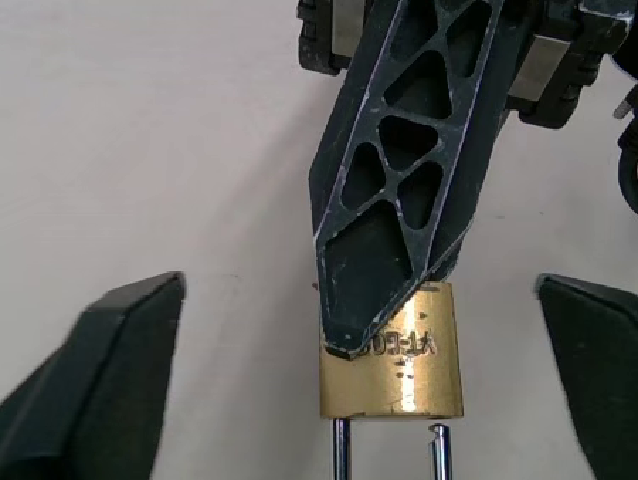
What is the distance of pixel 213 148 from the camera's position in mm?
239

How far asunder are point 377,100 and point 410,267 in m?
0.028

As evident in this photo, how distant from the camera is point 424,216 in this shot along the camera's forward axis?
0.087m

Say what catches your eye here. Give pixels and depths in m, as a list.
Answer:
- brass padlock (392,367): 0.086 m

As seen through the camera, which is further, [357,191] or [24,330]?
[24,330]

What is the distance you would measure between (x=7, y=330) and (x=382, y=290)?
0.513 feet

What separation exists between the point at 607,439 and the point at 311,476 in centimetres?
10.2

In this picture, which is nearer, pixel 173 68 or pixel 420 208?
pixel 420 208

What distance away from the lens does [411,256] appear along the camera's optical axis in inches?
3.32

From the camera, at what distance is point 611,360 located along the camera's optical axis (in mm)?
80

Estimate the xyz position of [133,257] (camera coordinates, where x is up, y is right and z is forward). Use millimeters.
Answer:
(-7, -69, 207)

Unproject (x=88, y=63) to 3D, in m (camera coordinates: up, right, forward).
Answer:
(0.085, -0.111, 0.269)

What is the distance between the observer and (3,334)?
187 mm

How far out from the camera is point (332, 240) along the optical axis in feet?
0.286

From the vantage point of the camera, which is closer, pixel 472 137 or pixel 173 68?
pixel 472 137

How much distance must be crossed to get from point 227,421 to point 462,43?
0.425 ft

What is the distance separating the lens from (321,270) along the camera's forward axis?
0.087 meters

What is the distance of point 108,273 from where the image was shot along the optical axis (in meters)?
0.203
